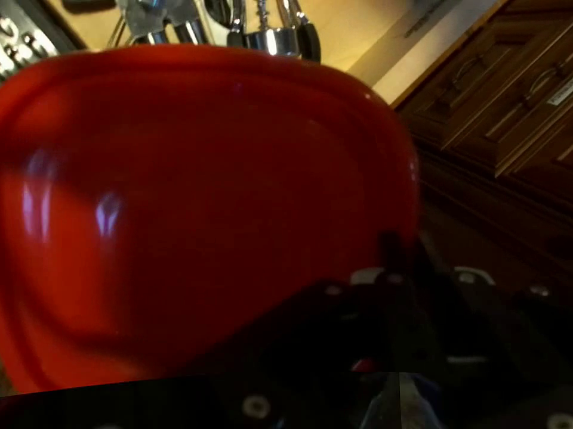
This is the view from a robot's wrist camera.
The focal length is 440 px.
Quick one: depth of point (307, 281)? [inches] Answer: About 7.0 inches
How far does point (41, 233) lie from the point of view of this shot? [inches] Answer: About 7.2 inches
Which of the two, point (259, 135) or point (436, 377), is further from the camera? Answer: Point (259, 135)
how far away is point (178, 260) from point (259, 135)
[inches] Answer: About 2.5 inches
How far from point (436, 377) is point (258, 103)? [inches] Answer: About 4.5 inches
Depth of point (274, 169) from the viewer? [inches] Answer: About 6.8 inches
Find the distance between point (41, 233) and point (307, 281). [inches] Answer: About 4.2 inches
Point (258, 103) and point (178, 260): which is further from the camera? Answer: Point (178, 260)
